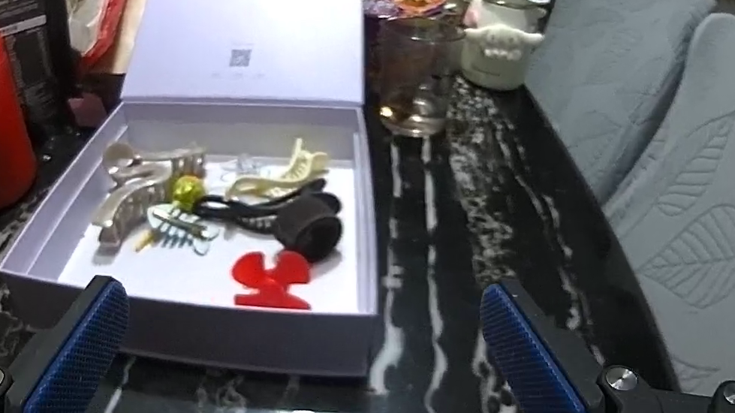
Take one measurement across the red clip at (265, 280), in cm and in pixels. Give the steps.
Physical span ≈ 4.5 cm
Endpoints: (235, 280), (309, 280)
Apparent span = 309 - 235 = 74 px
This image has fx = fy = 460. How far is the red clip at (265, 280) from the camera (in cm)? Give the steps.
Distance = focal length · physical span / apparent span = 460 · 4.5 / 74 = 28.0 cm
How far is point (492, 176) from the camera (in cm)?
41.2
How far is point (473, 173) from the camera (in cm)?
41.4
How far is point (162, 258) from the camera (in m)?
0.318
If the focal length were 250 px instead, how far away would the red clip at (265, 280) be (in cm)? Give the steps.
Distance = focal length · physical span / apparent span = 250 · 4.5 / 74 = 15.2 cm
